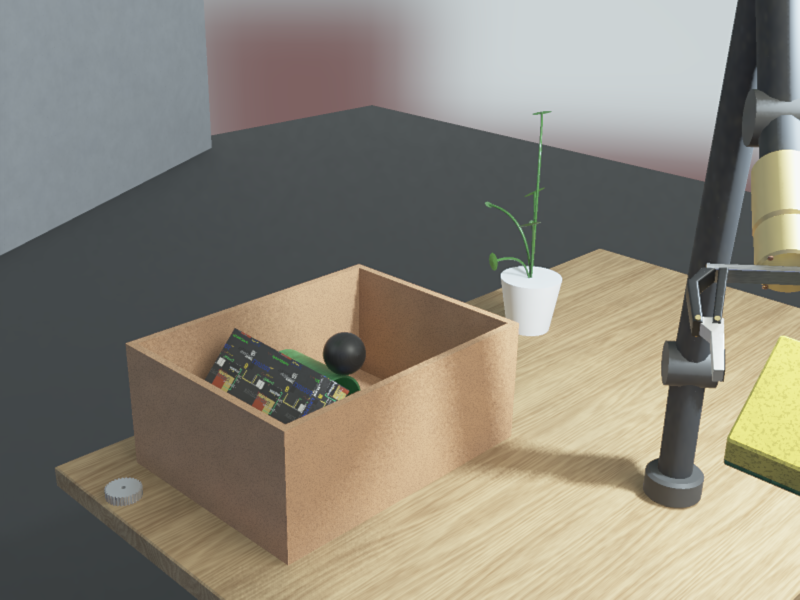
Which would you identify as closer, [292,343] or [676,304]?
[292,343]

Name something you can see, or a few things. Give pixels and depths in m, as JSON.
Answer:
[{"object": "ball", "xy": [344, 353], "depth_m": 1.295}, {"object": "box", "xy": [271, 379], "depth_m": 1.246}]

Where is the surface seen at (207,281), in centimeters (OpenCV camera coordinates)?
(-80.8, -7.8, 425.7)

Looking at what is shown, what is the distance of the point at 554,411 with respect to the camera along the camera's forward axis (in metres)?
1.458

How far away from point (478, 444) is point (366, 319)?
0.951 feet

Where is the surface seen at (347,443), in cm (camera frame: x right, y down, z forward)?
(-5.9, 16.1, 113.7)

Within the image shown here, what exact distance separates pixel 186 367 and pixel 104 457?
16.0cm

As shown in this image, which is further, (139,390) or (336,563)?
(139,390)

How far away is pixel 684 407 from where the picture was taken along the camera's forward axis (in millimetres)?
1198

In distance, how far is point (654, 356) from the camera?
5.357 ft

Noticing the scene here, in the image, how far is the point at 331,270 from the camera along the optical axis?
4.402 meters

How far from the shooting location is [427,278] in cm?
433.5

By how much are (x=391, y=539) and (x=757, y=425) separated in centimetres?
53.9

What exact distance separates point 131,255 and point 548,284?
3210mm

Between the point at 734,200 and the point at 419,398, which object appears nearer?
the point at 734,200

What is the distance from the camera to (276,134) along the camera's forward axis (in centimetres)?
667.4

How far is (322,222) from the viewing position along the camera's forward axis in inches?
197.09

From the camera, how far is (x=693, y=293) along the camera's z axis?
2.746 feet
